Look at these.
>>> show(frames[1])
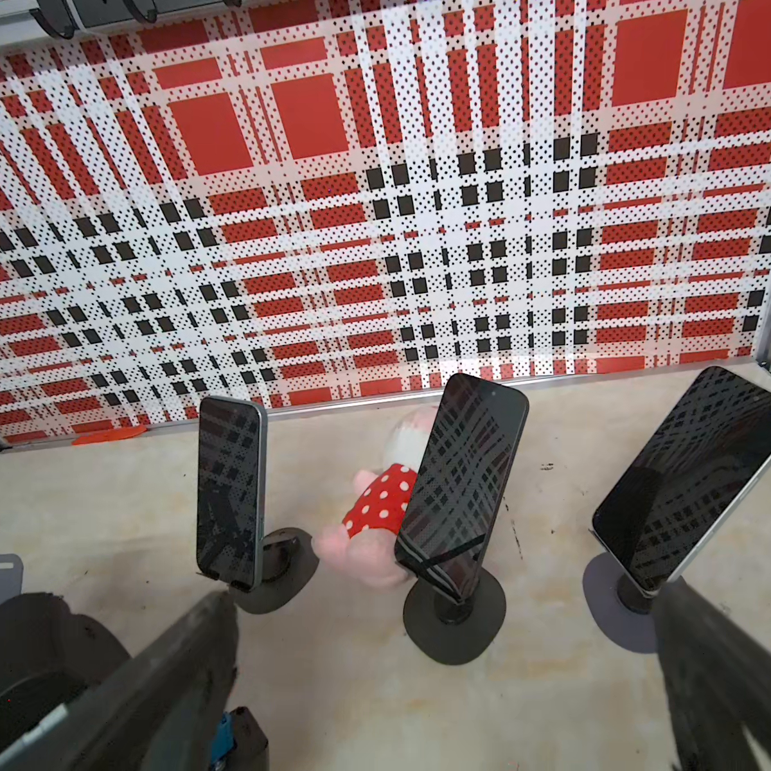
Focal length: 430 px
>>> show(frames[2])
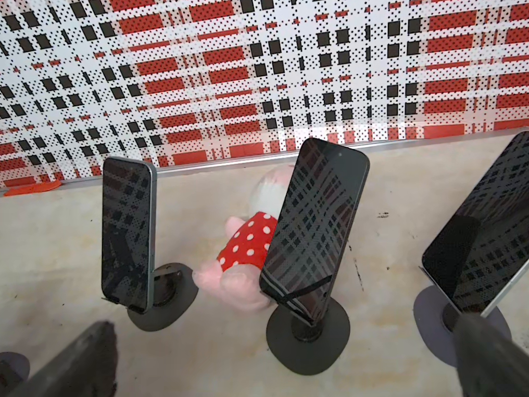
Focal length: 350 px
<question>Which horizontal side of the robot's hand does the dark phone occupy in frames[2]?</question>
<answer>Left</answer>
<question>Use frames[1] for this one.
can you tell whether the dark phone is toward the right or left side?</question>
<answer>Left</answer>
